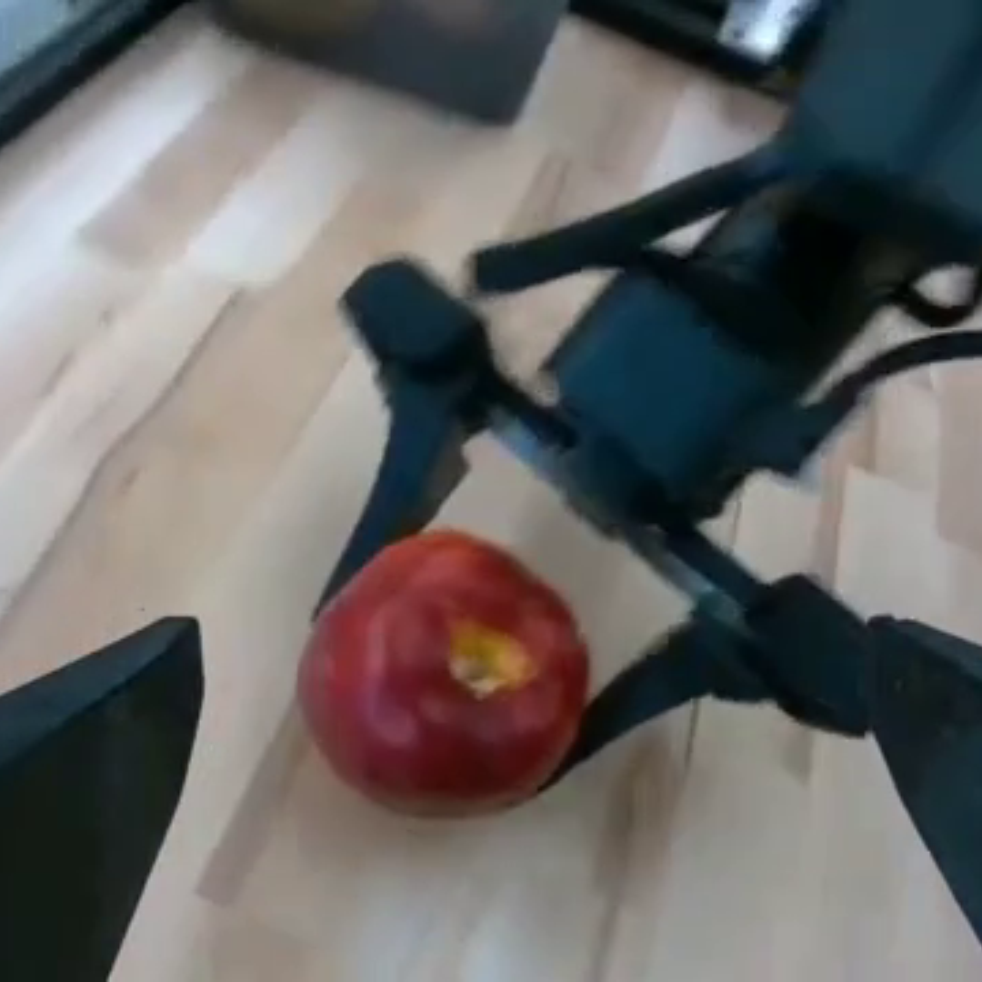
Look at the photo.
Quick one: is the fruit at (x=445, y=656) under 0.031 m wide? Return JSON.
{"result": false}

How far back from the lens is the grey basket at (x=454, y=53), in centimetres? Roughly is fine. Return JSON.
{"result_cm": 45}

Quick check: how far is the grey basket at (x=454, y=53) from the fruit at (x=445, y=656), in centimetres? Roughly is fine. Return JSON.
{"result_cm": 36}

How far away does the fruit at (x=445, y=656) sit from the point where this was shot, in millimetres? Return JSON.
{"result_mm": 220}

